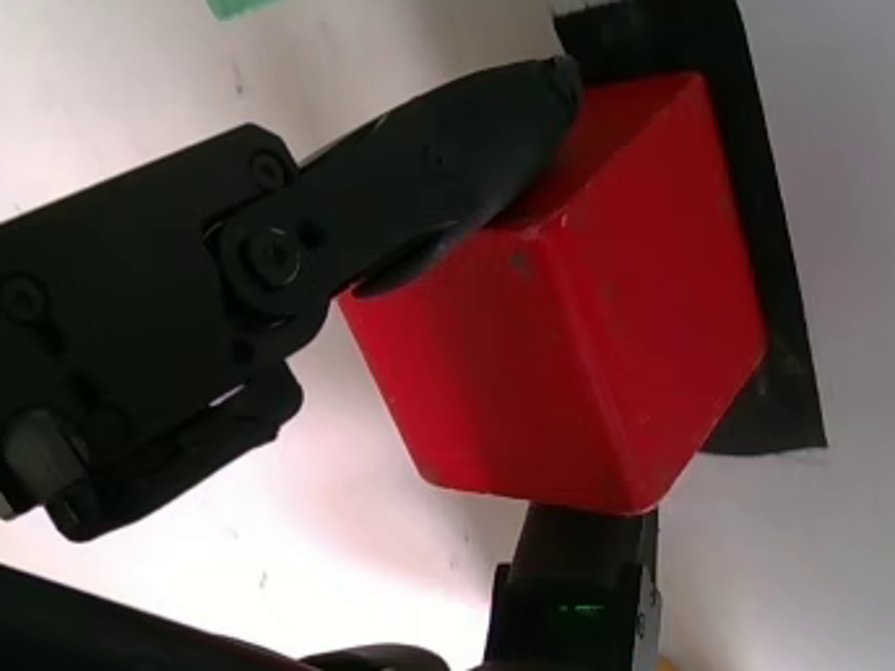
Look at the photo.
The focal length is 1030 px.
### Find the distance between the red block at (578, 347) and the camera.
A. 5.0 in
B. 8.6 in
A. 5.0 in

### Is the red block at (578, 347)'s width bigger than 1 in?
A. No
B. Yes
B. Yes

